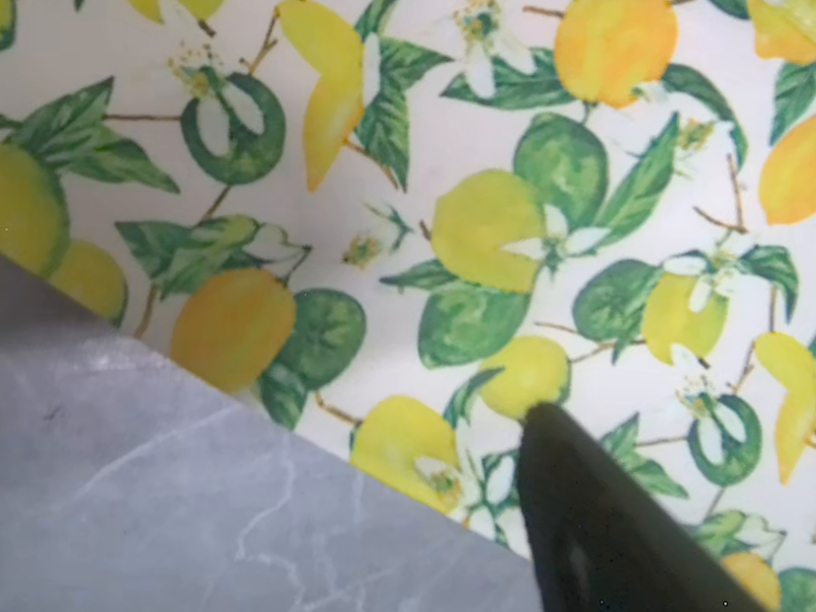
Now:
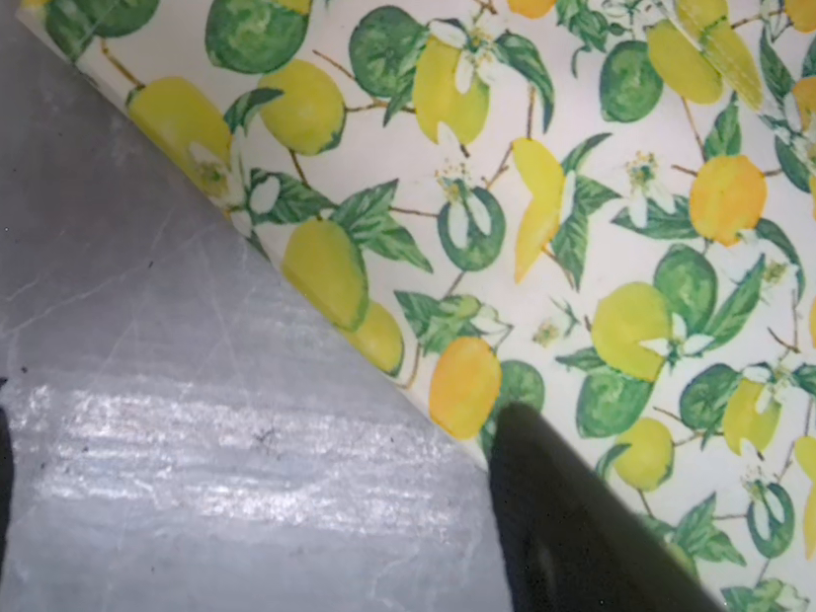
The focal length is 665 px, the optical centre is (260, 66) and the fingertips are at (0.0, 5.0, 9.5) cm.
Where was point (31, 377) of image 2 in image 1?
out of view
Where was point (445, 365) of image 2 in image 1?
[199, 307]
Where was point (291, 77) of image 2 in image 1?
out of view
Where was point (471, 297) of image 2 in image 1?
[244, 218]
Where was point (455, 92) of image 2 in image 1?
out of view
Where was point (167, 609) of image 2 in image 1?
out of view
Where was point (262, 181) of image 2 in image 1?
out of view
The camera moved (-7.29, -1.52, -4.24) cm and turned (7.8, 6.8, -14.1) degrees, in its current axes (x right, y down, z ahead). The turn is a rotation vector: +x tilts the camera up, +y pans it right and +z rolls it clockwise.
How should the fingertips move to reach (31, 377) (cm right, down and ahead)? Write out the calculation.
Match in image 1: out of view, so can't triangulate
Estimated depth ≈ 14.4 cm
Right of the camera ≈ -5.0 cm
Down from the camera ≈ 6.3 cm
Offset = (right, down, depth) - fingertips = (-5.0, 6.3, 14.4) - (0.0, 5.0, 9.5) = (-5.0, 1.3, 4.9) cm
Would the fingertips close on that exact spot? no
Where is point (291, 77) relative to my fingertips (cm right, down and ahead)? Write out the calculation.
Match in image 1: out of view, so can't triangulate
Estimated depth ≈ 14.8 cm
Right of the camera = (x - centre x) × depth / focal length = (291 - 260) × 14.8 / 665 = 0.7 cm
Down from the camera = (y - centre y) × depth / focal length = (77 - 66) × 14.8 / 665 = 0.2 cm
Offset = (right, down, depth) - fingertips = (0.7, 0.2, 14.8) - (0.0, 5.0, 9.5) = (0.7, -4.8, 5.3) cm
Would the fingertips close on that exact spot? no
